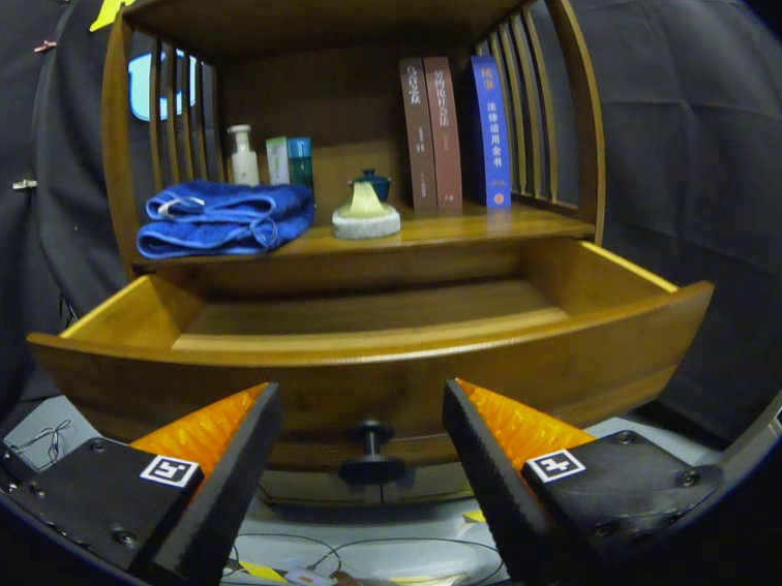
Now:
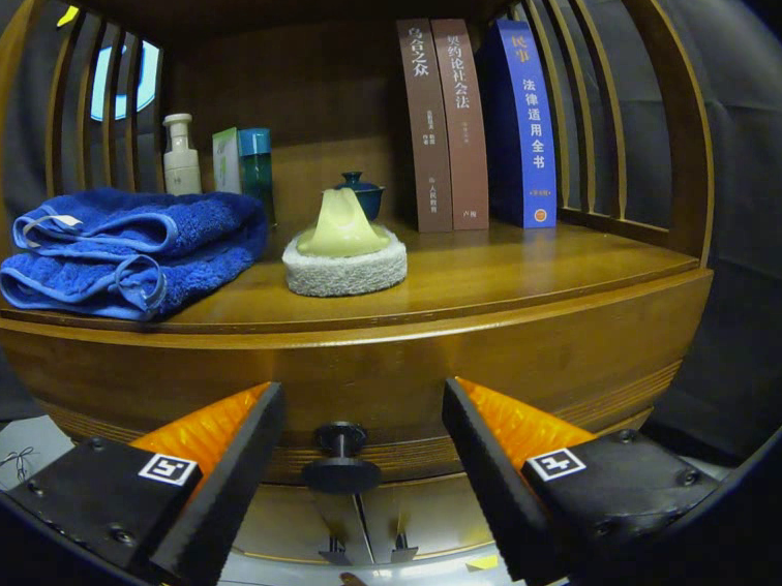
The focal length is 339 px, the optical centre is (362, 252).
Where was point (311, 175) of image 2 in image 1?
[338, 168]
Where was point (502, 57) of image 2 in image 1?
[473, 87]
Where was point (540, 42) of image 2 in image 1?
[507, 65]
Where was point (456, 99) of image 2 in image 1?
[440, 119]
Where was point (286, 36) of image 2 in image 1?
[314, 59]
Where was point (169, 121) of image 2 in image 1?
[234, 130]
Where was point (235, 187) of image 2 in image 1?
[286, 179]
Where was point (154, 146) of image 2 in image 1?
[216, 145]
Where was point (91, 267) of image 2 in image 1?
[223, 226]
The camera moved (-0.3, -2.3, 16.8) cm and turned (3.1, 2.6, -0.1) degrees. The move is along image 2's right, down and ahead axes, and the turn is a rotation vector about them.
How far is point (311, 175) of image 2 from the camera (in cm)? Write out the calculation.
Match in image 1: (338, 168)
Lens distortion: too large to triangulate
Depth ≈ 46.8 cm
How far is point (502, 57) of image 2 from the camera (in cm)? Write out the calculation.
Match in image 1: (473, 87)
Lens distortion: too large to triangulate
Depth ≈ 27.4 cm
